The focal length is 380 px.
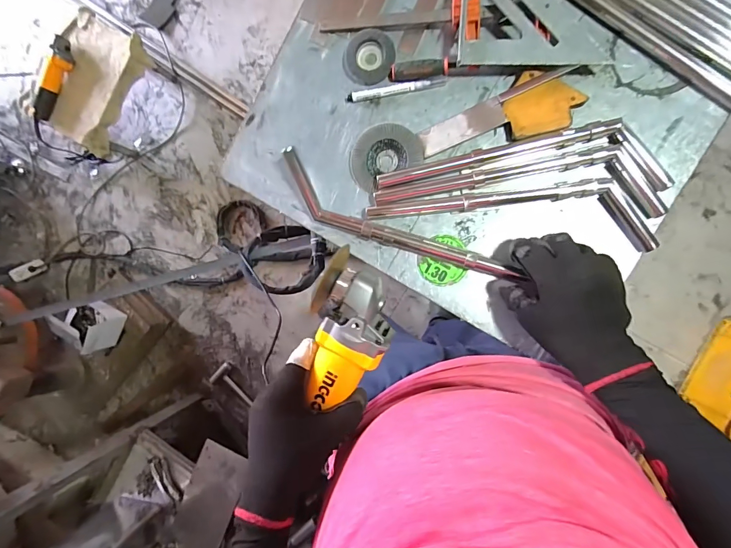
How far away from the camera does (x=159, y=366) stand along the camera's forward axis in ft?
5.10

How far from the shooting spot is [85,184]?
5.261ft

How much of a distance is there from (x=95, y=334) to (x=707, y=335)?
2.10 meters

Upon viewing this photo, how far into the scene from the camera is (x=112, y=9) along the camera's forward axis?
156.1 cm

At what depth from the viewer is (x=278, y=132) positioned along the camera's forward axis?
1.774 ft

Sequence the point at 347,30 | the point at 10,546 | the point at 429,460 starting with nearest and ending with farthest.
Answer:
the point at 429,460 < the point at 347,30 < the point at 10,546

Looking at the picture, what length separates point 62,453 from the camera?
5.443 ft

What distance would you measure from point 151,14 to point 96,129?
1.890 ft

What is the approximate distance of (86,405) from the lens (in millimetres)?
1571

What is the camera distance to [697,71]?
1.514 ft

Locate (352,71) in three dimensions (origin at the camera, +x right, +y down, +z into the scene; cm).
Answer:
(-1.7, -27.2, 51.1)

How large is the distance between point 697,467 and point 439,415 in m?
0.23

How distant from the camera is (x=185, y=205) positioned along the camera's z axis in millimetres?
1525

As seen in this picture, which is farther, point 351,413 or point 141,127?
point 141,127

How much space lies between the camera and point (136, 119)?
154.3cm

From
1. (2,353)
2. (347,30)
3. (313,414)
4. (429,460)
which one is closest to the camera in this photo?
(429,460)

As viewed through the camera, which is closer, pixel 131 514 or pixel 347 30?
pixel 347 30

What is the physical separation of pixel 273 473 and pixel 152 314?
4.364 ft

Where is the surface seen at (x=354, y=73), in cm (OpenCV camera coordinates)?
(-1.5, -26.9, 51.2)

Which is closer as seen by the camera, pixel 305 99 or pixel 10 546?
pixel 305 99

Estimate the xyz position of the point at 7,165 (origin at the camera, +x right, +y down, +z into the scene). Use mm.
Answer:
(-1556, -471, 1656)

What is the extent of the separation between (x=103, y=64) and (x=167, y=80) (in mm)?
250

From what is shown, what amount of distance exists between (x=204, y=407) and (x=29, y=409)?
2.619 ft
